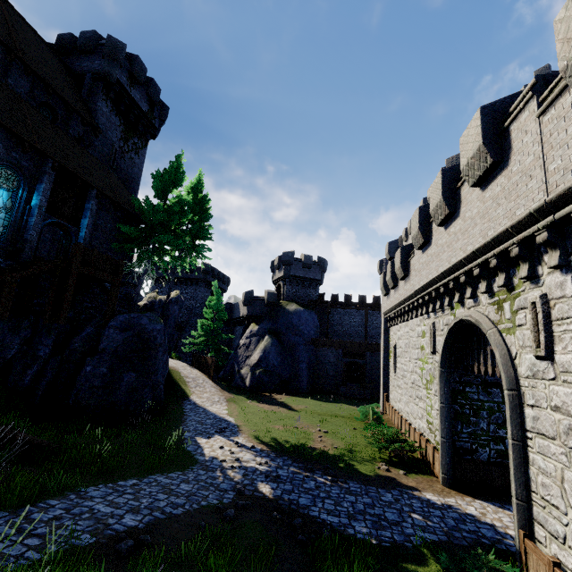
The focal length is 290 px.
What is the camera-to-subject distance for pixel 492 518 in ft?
30.8

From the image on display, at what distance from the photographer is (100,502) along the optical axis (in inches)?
290

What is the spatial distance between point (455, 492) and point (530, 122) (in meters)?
12.6

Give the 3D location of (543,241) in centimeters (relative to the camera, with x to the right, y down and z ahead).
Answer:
(573, -98, 636)

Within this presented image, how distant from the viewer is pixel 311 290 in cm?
4016

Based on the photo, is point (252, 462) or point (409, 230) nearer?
point (252, 462)

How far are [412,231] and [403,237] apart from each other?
31520 mm

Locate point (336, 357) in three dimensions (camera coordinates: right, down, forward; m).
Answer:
(5.80, 8.26, 32.84)

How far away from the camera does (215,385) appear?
26.4m

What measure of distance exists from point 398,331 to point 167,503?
59.6 feet

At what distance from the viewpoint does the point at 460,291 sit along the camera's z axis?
11.0 m

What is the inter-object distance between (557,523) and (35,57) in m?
31.8

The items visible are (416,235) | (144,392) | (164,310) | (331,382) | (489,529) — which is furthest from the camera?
(331,382)

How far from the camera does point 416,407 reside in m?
16.2

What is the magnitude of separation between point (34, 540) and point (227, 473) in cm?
661

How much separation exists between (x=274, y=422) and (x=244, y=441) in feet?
14.2

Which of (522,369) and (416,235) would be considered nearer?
(522,369)

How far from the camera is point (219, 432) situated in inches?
619

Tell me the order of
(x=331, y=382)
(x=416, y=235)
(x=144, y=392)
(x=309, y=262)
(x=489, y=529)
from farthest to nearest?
(x=309, y=262) > (x=331, y=382) > (x=144, y=392) > (x=416, y=235) > (x=489, y=529)

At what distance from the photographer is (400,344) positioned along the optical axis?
20.5m

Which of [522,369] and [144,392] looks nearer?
[522,369]

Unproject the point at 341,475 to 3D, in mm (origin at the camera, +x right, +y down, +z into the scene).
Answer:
(2290, 7751, 11727)

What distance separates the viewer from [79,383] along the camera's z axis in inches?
608
